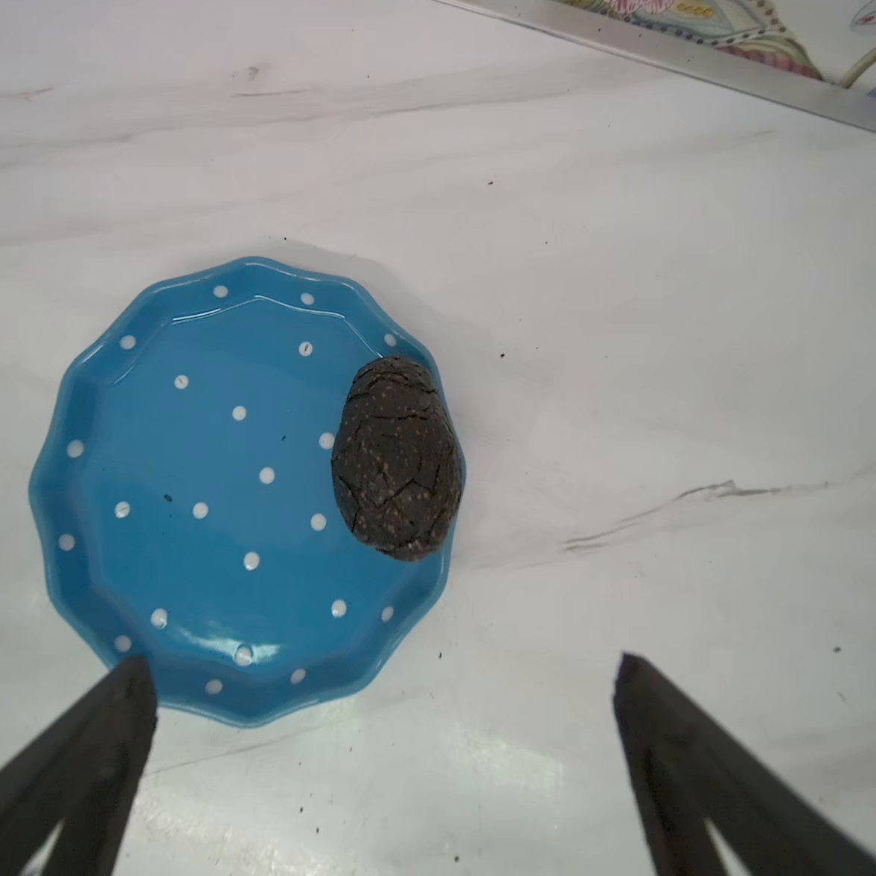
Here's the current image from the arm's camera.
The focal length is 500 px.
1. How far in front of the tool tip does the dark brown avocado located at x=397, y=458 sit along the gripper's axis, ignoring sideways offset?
0.098 m.
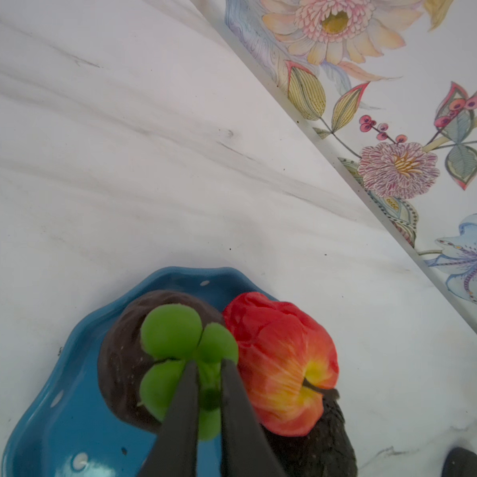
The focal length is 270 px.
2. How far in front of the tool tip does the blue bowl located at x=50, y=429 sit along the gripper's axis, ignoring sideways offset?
0.010 m.
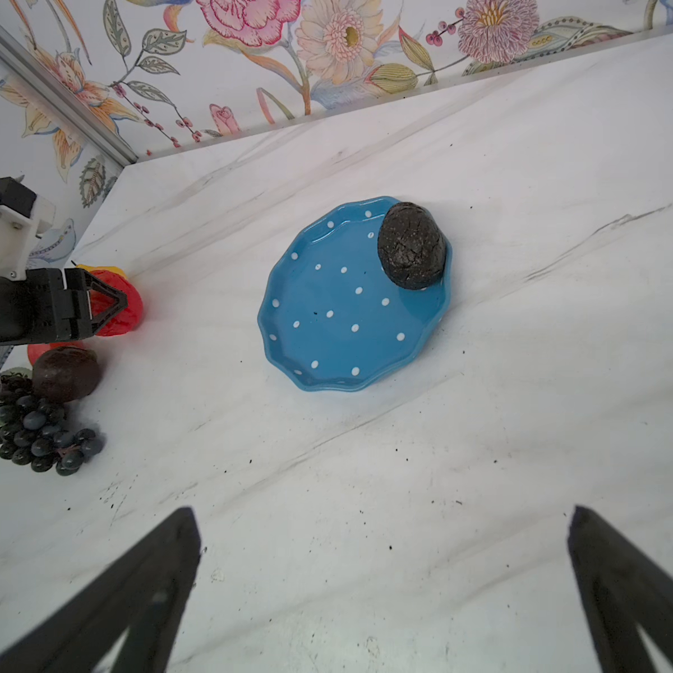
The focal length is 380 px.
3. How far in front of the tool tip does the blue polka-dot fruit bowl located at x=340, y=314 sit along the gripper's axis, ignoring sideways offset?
0.262 m.
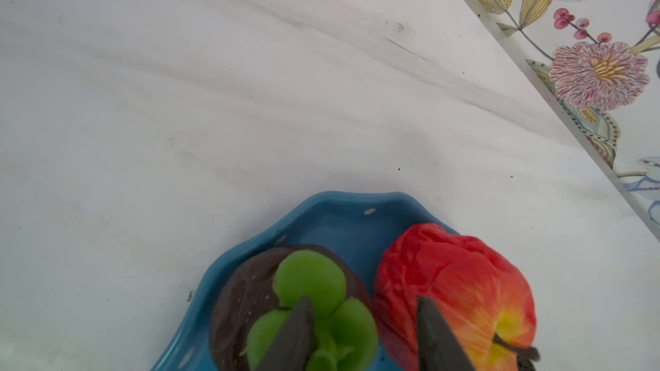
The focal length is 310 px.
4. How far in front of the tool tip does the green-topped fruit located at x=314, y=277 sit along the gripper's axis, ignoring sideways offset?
0.006 m.
